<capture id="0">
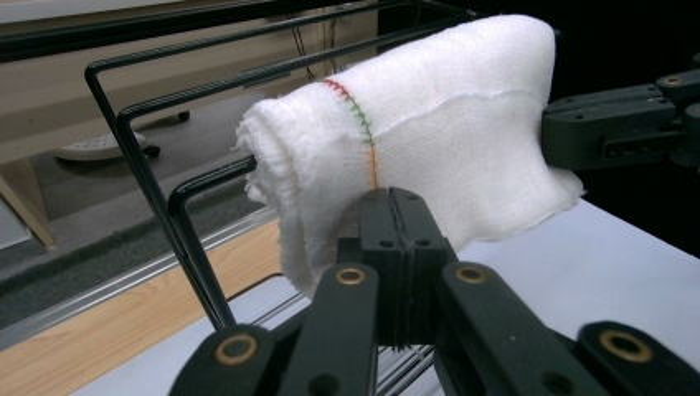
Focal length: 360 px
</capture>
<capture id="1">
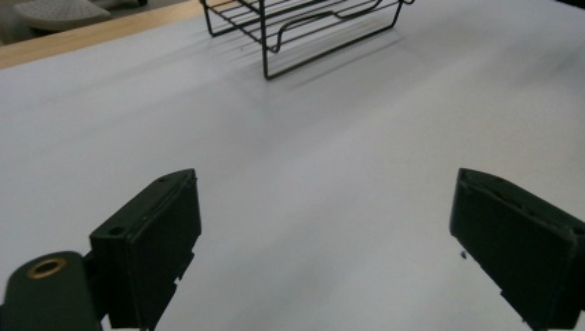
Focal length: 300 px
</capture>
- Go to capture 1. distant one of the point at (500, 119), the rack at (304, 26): The rack at (304, 26)
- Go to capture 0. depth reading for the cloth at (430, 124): 0.13m
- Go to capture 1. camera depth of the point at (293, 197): 0.20m
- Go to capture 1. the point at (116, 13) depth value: 1.62m
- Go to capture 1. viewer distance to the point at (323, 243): 0.18m
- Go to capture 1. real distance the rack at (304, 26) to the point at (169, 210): 0.34m
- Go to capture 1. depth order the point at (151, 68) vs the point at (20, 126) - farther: The point at (151, 68)
